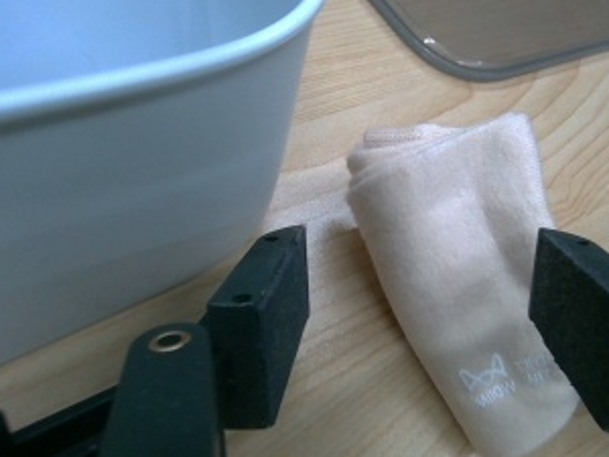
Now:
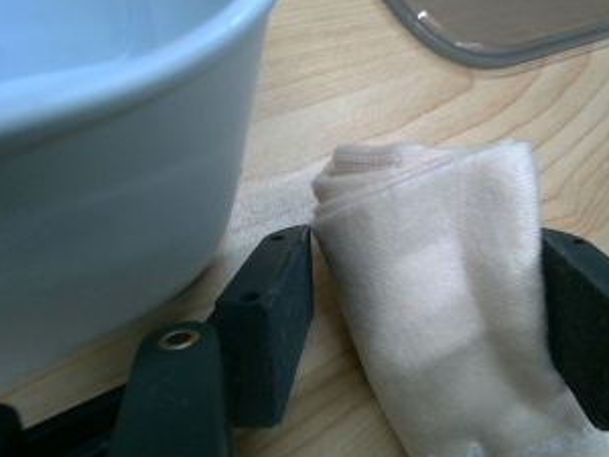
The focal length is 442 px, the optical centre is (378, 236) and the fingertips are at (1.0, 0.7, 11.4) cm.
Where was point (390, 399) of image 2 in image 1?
[419, 339]
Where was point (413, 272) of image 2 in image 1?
[442, 218]
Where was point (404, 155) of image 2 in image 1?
[425, 132]
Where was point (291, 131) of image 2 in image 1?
[318, 133]
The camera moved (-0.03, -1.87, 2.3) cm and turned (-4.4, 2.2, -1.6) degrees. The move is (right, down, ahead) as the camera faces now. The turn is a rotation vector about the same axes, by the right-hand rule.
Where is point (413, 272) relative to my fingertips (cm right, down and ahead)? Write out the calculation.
In image 1: (442, 218)
Lens distortion: small
With the camera's turn undone = (442, 218) rotated by (4.4, -2.2, 1.6) degrees = (426, 186)
Shift in y = 186 − 272 = -86 px
Pixels from centre = 186 − 236 = -50 px
Depth = (focal length × move down − pixels from centre × move ahead) / shift = (442 × (-1.87) − (-50) × 2.3) / (-86) = (-826.54 − (-115)) / (-86) = -711.54 / (-86) = 8.3 cm
Right of the camera = (x − centre x) × depth / focal length = (413 − 378) × 8.3 / 442 = 0.7 cm
Down from the camera = (y − centre y) × depth / focal length = (272 − 236) × 8.3 / 442 = 0.7 cm
Offset = (right, down, depth) − fingertips = (0.7, 0.7, 8.3) − (1.0, 0.7, 11.4) = (-0.3, 0.0, -3.1) cm
Is that point where the fingertips would close? maybe
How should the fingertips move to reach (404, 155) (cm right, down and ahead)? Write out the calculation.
In image 1: (425, 132)
Lens distortion: small
With the camera's turn undone = (425, 132) rotated by (4.4, -2.2, 1.6) degrees = (412, 97)
Shift in y = 97 − 155 = -58 px
Pixels from centre = 97 − 236 = -139 px
Depth = (focal length × move down − pixels from centre × move ahead) / shift = (442 × (-1.87) − (-139) × 2.3) / (-58) = (-826.54 − (-319.7)) / (-58) = -506.84 / (-58) = 8.7 cm
Right of the camera = (x − centre x) × depth / focal length = (404 − 378) × 8.7 / 442 = 0.5 cm
Down from the camera = (y − centre y) × depth / focal length = (155 − 236) × 8.7 / 442 = -1.6 cm
Offset = (right, down, depth) − fingertips = (0.5, -1.6, 8.7) − (1.0, 0.7, 11.4) = (-0.5, -2.3, -2.7) cm
Is that point where the fingertips would close? no
